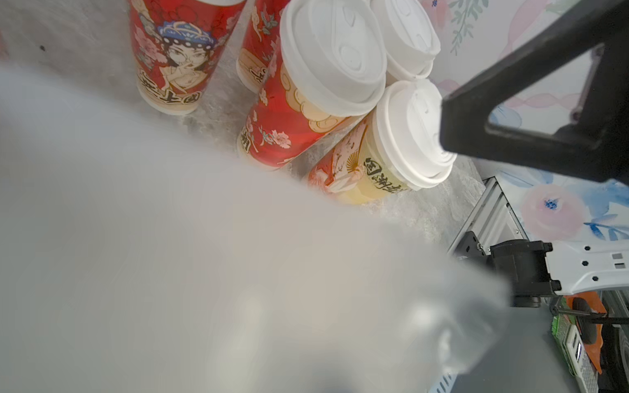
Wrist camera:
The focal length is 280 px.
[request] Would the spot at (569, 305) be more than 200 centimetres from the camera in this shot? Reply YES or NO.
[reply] NO
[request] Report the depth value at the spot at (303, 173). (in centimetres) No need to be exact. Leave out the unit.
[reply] 36
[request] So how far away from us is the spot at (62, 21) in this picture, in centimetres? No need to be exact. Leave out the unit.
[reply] 27
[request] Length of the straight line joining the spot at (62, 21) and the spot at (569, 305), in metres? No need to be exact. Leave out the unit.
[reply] 1.07
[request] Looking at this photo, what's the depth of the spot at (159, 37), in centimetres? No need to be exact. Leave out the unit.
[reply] 21
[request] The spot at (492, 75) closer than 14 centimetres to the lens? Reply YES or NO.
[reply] YES
